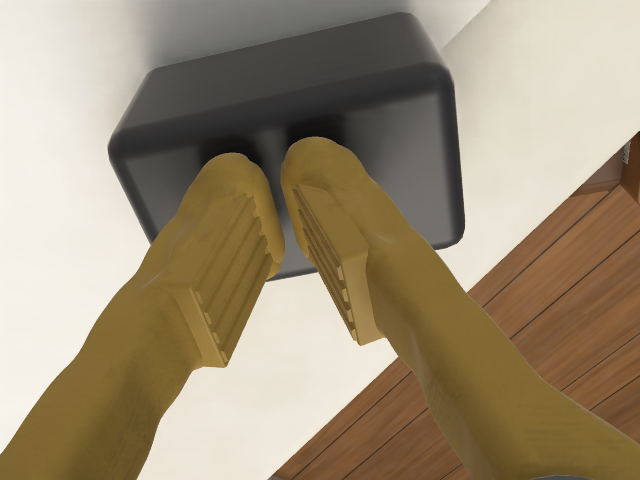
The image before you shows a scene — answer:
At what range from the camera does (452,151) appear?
132mm

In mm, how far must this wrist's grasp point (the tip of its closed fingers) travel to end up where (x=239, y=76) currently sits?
32

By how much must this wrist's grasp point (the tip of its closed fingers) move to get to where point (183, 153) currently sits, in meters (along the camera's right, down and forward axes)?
(-0.022, -0.009, -0.007)

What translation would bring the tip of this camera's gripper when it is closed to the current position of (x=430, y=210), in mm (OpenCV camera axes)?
(35, 3, 4)

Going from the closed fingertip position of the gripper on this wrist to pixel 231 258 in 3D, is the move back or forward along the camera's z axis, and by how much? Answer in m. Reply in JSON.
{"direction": "back", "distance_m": 0.023}

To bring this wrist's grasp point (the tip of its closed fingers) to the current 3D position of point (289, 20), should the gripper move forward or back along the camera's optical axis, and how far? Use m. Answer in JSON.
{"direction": "forward", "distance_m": 0.025}

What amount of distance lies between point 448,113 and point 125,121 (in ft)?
0.24

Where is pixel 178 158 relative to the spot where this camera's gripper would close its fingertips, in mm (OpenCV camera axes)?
(-23, -8, -6)

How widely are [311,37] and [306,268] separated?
6.1 cm

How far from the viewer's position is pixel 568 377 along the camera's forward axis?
1394 millimetres

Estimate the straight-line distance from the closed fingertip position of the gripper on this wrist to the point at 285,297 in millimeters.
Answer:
97

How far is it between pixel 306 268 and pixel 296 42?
0.06 m

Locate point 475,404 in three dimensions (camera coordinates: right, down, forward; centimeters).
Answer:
(1.9, 2.0, 7.1)

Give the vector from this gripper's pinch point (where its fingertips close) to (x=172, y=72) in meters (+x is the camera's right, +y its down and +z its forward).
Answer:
(-0.031, -0.035, 0.020)

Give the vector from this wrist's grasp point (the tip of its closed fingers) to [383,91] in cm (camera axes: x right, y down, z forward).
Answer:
(2.2, -2.2, -1.3)

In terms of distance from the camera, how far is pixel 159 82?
151 millimetres

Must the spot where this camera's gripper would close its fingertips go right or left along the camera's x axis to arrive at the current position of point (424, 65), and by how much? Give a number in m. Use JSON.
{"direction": "right", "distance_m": 0.031}

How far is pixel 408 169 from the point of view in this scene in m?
0.13

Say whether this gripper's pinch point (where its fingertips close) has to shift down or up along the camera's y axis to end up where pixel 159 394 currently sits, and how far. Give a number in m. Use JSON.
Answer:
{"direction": "down", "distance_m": 0.036}

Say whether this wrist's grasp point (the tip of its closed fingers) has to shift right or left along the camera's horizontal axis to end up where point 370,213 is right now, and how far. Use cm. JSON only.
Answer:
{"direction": "right", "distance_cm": 1.8}
